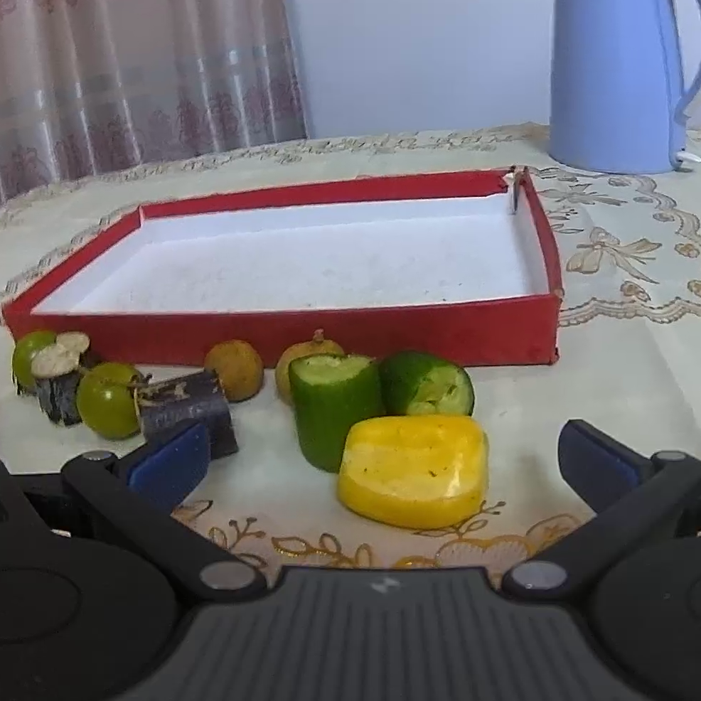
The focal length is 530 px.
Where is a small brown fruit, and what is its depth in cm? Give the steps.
Location: (235, 361)
Endpoints: (220, 343), (254, 394)
Size in the image = √((254 − 220)² + (394 − 343)²) = 61 px
True size ≈ 2.7 cm
Distance from the camera = focal length × true size ÷ size in the image = 530 × 2.7 ÷ 61 = 23.5 cm
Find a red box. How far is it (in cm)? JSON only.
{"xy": [448, 265], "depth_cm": 32.6}
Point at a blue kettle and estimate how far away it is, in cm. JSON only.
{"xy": [622, 102], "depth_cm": 45.7}
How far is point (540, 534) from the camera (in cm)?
14.9
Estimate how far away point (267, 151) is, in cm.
72.5
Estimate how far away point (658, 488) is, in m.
0.075
